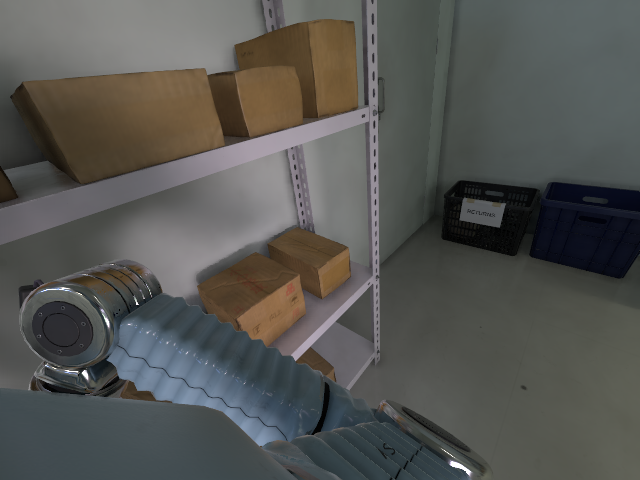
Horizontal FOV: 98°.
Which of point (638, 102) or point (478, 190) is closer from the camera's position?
point (638, 102)

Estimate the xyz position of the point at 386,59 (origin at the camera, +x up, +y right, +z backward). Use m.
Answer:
(0.769, 0.283, -1.186)

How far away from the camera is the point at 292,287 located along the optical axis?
701 mm

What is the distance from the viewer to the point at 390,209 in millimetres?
1581

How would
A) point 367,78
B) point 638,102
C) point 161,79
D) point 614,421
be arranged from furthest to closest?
point 638,102
point 614,421
point 367,78
point 161,79

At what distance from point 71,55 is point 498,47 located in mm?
1841

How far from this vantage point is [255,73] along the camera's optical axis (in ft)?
1.378

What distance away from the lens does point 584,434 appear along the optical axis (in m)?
0.836

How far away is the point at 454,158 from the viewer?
1.872 m

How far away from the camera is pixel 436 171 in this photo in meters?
1.963

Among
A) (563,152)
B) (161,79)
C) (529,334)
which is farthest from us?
(563,152)

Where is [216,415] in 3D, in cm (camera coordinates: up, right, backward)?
(-4.4, -2.6, -6.9)

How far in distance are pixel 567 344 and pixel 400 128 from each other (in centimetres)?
117.9

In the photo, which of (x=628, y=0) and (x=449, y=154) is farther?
(x=449, y=154)

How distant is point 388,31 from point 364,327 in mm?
1271

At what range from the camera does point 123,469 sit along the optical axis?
3.9 cm

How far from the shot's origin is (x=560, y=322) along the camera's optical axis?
1184mm

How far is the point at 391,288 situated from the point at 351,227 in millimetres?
427

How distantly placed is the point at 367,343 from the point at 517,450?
529 millimetres

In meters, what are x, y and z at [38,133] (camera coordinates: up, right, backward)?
(0.137, -0.361, -0.357)

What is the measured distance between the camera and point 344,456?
4.37 inches

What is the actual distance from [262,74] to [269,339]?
0.567 metres

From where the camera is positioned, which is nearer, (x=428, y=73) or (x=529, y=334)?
(x=529, y=334)
